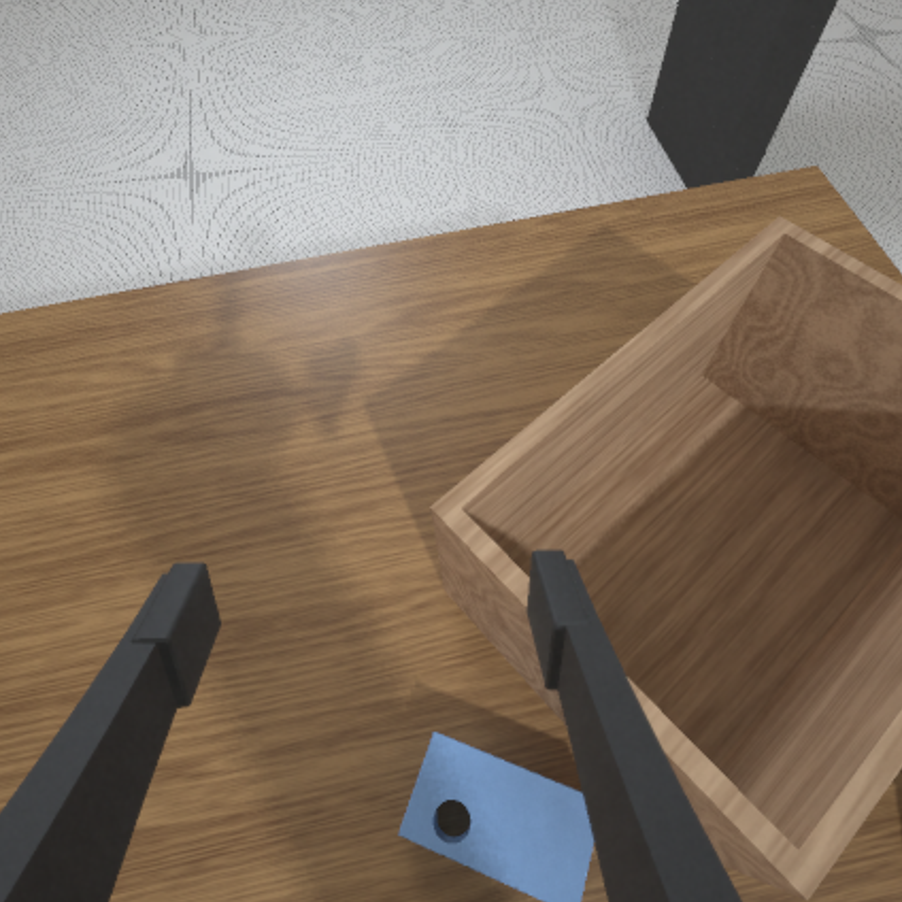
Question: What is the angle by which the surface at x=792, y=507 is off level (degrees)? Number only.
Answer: 0

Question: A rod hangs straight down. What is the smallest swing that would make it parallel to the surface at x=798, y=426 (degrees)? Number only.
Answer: 0

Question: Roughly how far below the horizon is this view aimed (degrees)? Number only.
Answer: 62

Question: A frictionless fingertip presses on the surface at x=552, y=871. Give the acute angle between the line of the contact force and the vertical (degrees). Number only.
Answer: 0

